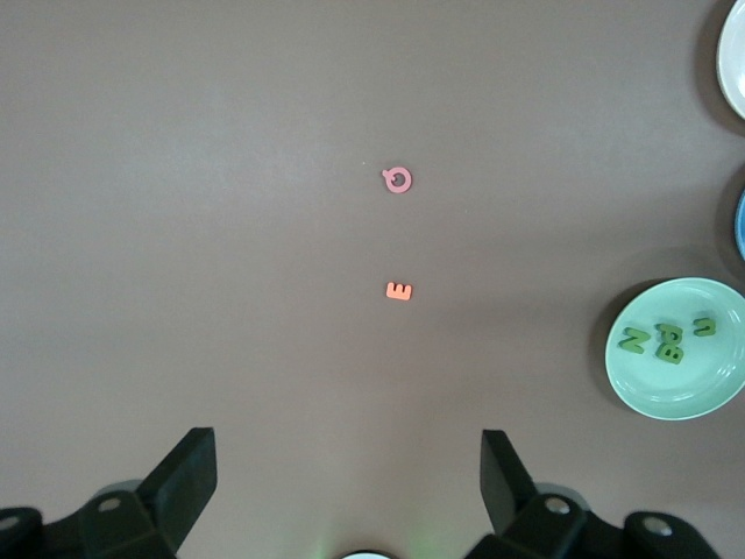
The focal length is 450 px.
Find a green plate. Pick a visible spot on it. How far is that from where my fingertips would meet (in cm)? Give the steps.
Where the fingertips would meet: pixel (347, 455), depth ≈ 16.4 cm
Green plate: pixel (676, 342), depth ≈ 60.4 cm
Forward = object depth − fingertip depth = 60.4 − 16.4 = 44.0 cm
Right of the fingertips ≈ 41.6 cm
Down from the fingertips ≈ 1.7 cm
Straight-line distance = √(forward² + right² + down²) = √(44.0² + 41.6² + 1.7²) = 60.6 cm
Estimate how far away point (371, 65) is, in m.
0.559
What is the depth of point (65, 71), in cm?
57.5
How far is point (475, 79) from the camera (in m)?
0.557
